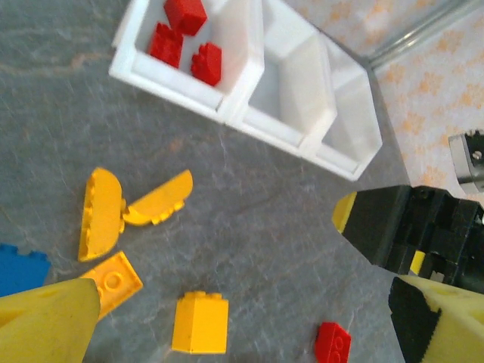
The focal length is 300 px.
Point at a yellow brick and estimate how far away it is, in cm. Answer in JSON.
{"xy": [200, 323], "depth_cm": 22.5}
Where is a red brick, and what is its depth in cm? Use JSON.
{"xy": [333, 344], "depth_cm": 32.1}
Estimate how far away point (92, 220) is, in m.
0.202
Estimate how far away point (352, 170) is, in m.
0.434
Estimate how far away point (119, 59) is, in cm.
24.7
